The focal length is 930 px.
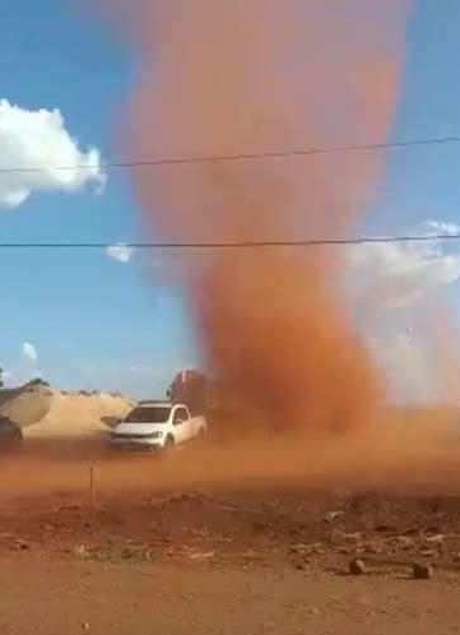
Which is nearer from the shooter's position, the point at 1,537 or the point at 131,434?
the point at 1,537

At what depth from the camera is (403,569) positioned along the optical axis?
9.37 meters

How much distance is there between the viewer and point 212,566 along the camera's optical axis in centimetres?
970

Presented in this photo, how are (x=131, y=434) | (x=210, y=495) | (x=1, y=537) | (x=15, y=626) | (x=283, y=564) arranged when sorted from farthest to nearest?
(x=131, y=434)
(x=210, y=495)
(x=1, y=537)
(x=283, y=564)
(x=15, y=626)

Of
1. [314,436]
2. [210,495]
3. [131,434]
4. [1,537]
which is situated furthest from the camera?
[314,436]

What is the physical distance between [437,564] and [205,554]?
264cm

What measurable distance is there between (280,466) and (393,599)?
49.9 feet

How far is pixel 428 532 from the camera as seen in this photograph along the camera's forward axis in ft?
39.0

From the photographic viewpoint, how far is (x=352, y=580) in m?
8.69

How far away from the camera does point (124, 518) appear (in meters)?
13.4

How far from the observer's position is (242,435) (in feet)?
105

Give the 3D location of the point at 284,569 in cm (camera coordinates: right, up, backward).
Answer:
(56, -257, -950)

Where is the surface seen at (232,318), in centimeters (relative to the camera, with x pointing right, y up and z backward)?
(9, -3, -3341)

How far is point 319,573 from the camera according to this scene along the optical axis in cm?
916

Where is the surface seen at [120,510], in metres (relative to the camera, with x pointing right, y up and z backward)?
(-1.67, -2.94, -14.19)

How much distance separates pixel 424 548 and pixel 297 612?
3.75 metres

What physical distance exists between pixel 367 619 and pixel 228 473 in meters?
13.9

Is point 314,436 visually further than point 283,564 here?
Yes

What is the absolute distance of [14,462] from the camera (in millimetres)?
24859

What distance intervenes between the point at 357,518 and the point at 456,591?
16.4 ft

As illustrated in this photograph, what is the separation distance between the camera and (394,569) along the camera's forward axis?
370 inches

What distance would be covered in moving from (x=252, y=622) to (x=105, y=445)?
2279 cm
